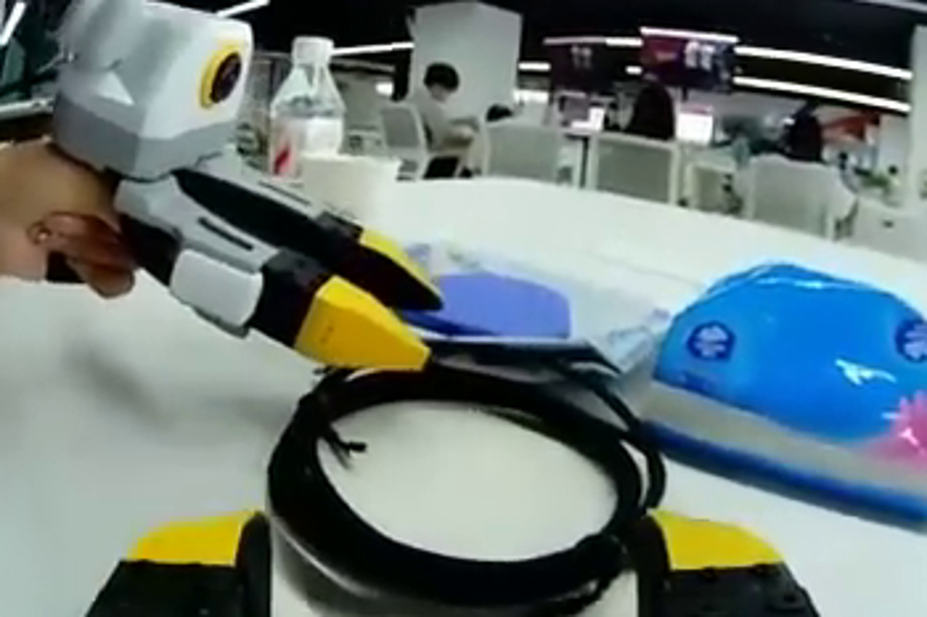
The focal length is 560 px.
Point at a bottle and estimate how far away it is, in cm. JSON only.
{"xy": [305, 115], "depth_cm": 41.8}
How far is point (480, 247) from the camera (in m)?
0.547
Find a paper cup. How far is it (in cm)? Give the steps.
Location: (353, 184)
Edge pixels: (304, 183), (391, 191)
Size in the image = sqrt((391 - 304)**2 + (191 - 183)**2) = 87 px
Physical size ~ 6.3 cm
Depth = focal length * physical size / size in the image = 560 * 6.3 / 87 = 40.6 cm
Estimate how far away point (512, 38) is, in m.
4.483
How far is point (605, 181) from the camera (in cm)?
264.2
